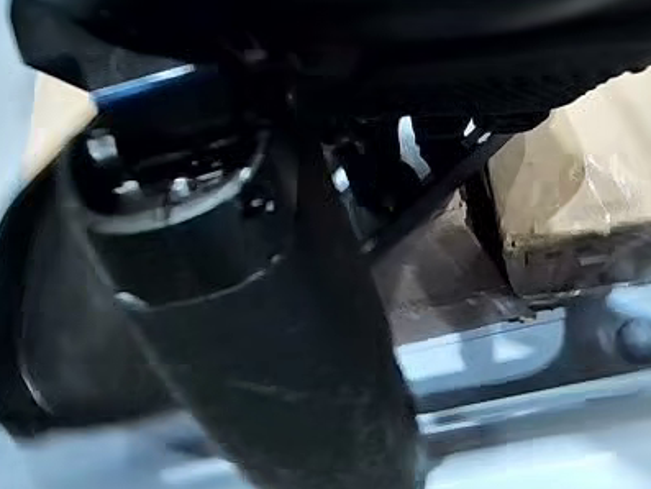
How far away from the viewer does the surface at x=343, y=401 sit in mm? Roughly is fine. Leave out the unit.

70

What's the camera's distance to the surface at x=259, y=417 in mm? Roughly is fine. Leave out the unit.

69

The surface at x=376, y=422 is how far from the camera in mm? Roughly is fine. Leave out the unit.

76

I'd like to know the distance between the surface at x=259, y=417 and the surface at x=309, y=191. (in mm) Roughly is fine. Leave out the unit.

32

Give an estimate of the distance between the surface at x=343, y=30 and the surface at x=343, y=401. (in mm) Roughly is fine. Leave out the unit.

48

farther from camera: the surface at x=394, y=430 than the surface at x=343, y=30?

yep

Of the surface at x=309, y=191 and the surface at x=410, y=419, which one is farther from the camera?

surface at x=410, y=419

How far off is the surface at x=376, y=422 from the surface at x=394, y=430 in mm? Roughly is fine. Leave out the unit.

7

